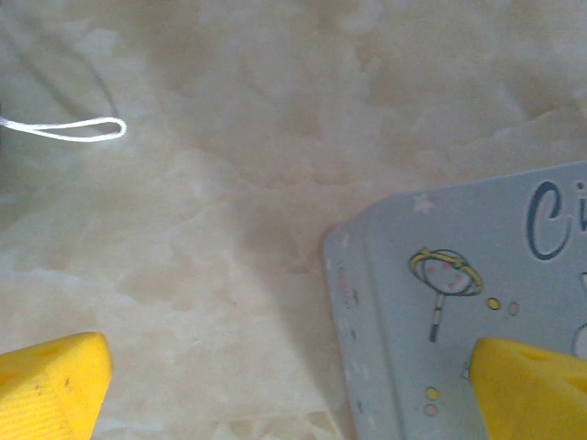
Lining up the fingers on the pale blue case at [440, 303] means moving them 1.7 inches to the right and 0.3 inches up.
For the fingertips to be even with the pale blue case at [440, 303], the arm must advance 0.5 inches.
